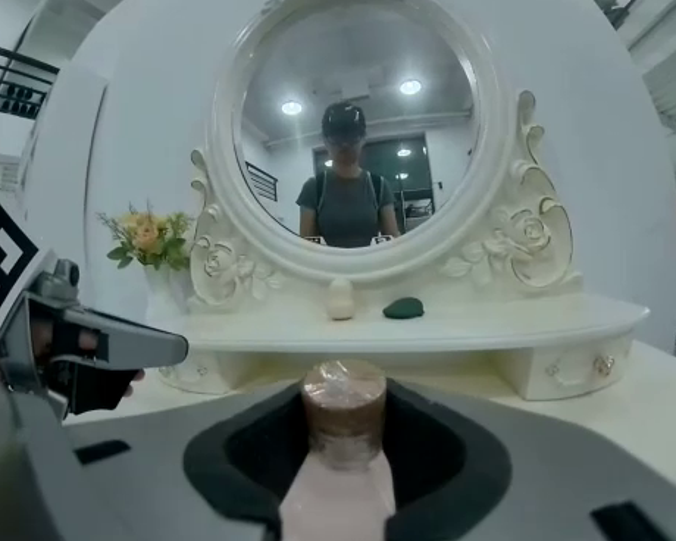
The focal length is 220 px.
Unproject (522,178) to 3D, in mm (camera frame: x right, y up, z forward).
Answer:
(258, 131, 243)

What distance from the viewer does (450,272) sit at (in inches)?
11.32

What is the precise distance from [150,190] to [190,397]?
0.463m

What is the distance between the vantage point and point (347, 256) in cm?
31.2

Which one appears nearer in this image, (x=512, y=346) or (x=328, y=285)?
(x=512, y=346)

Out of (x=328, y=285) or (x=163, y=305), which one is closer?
(x=328, y=285)

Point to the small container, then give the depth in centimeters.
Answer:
[343,419], 8.0 centimeters

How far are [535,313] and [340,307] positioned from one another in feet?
0.808

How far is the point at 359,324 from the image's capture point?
270mm

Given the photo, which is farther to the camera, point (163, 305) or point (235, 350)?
point (163, 305)

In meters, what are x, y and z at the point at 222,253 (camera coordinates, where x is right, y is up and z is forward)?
(-0.198, 0.029, 0.358)

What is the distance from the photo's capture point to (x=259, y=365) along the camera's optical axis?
1.087 feet

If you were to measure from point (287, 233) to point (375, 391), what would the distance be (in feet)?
0.962

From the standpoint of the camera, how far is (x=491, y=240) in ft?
0.877

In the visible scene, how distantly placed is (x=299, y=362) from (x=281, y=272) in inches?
5.74

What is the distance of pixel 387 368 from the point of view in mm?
299

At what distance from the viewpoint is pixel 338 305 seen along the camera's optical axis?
0.294 meters

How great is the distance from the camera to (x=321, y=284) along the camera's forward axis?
330mm
